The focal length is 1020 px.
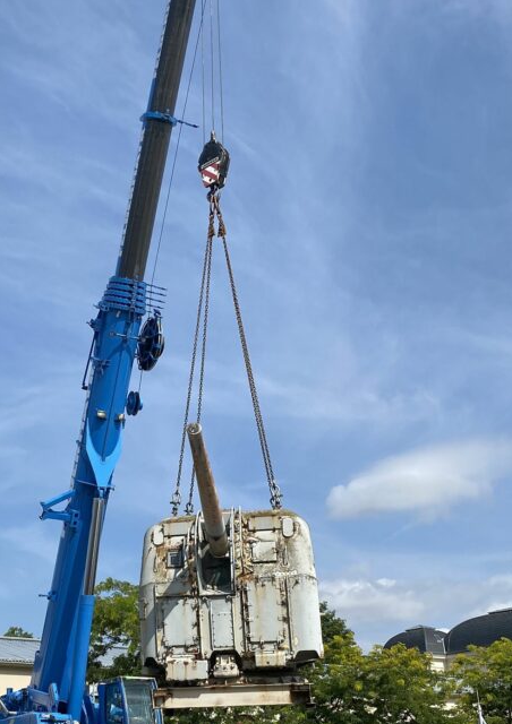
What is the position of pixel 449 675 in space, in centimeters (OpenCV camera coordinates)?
(650, 1057, 3406)

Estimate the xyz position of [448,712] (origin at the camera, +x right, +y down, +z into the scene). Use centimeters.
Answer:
(562, 1026, 2960)

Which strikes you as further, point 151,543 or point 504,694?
point 504,694

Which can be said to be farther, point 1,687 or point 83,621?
point 1,687

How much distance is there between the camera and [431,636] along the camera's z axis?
62955 millimetres

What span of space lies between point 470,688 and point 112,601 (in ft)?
45.1

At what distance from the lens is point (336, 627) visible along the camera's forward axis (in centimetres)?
4085

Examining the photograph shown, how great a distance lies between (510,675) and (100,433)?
71.6 feet

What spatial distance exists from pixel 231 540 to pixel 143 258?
571cm

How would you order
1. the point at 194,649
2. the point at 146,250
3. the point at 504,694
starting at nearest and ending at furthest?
the point at 194,649, the point at 146,250, the point at 504,694

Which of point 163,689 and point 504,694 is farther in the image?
point 504,694

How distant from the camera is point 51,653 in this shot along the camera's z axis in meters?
17.1

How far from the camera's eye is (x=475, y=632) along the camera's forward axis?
5960 cm

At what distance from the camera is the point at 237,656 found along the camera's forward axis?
16044 millimetres

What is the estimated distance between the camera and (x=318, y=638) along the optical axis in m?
16.0

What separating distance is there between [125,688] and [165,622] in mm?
1572

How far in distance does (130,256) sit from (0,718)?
8.59 metres

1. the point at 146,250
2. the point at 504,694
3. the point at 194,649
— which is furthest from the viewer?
the point at 504,694

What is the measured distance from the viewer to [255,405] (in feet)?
54.0

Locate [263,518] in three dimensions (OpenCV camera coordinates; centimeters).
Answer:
(12, 260, 1685)

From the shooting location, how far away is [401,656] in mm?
29143

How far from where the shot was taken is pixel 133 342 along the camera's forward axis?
739 inches

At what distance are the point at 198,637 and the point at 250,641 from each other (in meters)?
0.85
